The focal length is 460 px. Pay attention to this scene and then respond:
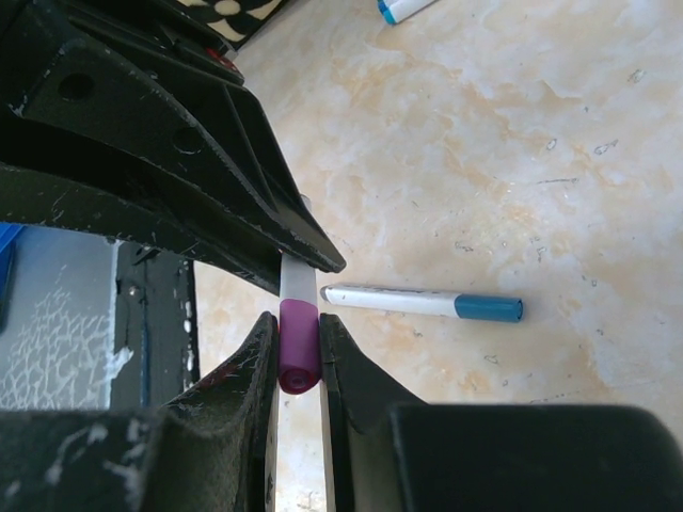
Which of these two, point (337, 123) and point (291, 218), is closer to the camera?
point (291, 218)

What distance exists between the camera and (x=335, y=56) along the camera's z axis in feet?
1.25

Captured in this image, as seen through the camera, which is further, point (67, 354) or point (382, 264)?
point (67, 354)

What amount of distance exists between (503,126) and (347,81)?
0.14 metres

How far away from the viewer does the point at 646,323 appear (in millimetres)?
195

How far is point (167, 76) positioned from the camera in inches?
5.01

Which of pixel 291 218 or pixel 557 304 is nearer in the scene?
pixel 291 218

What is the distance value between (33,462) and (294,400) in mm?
275

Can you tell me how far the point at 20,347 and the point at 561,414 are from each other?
2.380 ft

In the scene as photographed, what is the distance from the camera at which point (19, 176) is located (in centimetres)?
10.4

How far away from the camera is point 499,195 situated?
0.831ft

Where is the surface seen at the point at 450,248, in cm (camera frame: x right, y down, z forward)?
(6.1, -0.4, 26.1)

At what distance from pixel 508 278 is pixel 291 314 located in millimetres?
138

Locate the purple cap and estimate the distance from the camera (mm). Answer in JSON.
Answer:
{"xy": [297, 348], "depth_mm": 129}

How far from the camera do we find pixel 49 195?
115 mm

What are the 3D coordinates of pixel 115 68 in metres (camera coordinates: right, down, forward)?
(-0.049, -0.041, 0.098)

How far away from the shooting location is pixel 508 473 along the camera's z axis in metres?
0.03

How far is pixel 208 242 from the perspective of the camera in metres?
0.15
